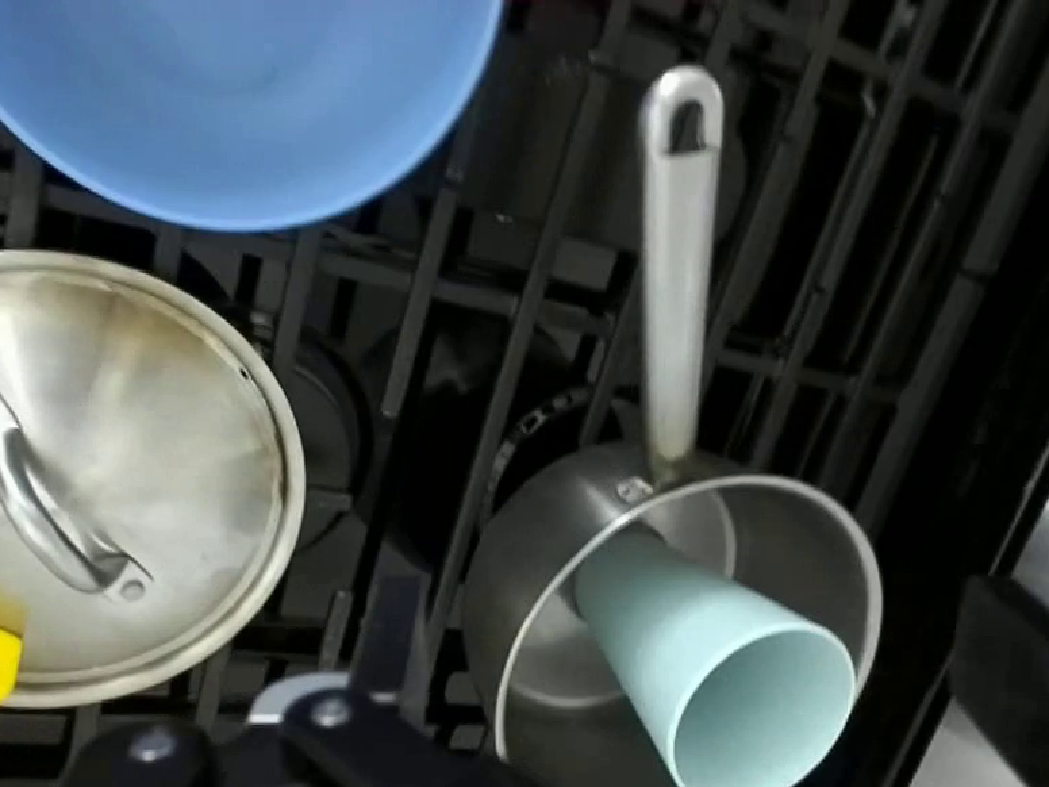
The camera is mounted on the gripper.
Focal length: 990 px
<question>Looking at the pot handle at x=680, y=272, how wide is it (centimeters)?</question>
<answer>2.4 cm.</answer>
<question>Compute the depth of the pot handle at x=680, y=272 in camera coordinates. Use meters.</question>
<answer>0.344 m.</answer>
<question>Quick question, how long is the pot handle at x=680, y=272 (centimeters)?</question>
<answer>14.7 cm.</answer>
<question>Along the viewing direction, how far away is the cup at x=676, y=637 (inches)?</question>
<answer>16.0 in.</answer>
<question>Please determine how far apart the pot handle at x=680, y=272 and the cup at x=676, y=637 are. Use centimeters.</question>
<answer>15.0 cm.</answer>
